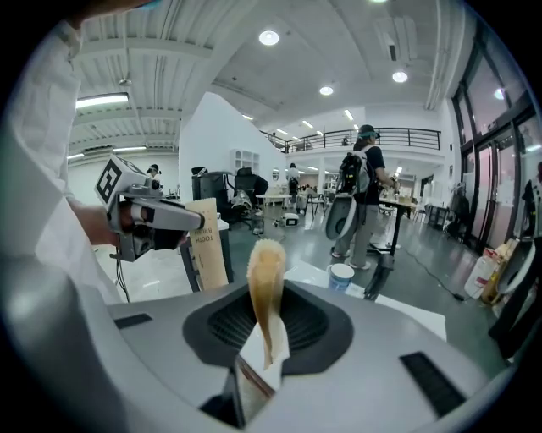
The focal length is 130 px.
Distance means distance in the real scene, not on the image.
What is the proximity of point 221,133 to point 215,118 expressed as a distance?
0.43 metres

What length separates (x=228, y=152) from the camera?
10.918 ft

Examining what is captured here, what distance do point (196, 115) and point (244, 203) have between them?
252.2cm

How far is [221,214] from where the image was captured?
239.0cm

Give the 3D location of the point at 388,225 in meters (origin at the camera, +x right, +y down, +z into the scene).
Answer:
(3.101, 0.216, 2.743)

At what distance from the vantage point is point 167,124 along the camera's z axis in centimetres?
249.2

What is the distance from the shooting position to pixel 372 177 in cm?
94.6

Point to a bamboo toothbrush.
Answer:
(266, 292)

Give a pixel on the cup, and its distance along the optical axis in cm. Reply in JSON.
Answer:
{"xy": [340, 276], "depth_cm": 34.3}

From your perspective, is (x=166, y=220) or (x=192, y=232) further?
(x=192, y=232)

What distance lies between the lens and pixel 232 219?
2440 millimetres

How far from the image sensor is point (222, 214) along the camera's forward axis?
94.26 inches

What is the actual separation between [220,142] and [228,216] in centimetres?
219.8

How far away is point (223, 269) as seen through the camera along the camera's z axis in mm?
199

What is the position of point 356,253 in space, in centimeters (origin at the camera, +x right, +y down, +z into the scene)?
(91.4, 39.1, 121.7)

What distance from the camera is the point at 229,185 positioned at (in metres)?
2.49

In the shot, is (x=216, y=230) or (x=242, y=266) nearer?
(x=216, y=230)

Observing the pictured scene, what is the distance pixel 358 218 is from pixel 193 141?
3414 millimetres

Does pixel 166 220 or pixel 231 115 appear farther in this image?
pixel 231 115
